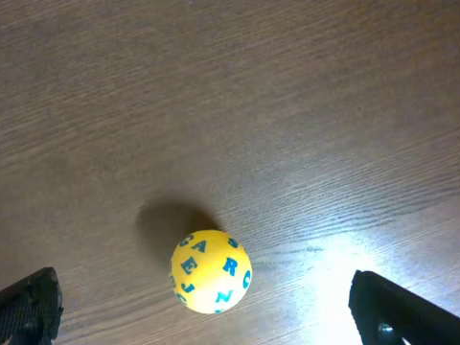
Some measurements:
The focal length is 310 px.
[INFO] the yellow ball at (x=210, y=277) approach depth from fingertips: 0.101 metres
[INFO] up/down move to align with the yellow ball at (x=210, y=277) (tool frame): down: 0.092 metres
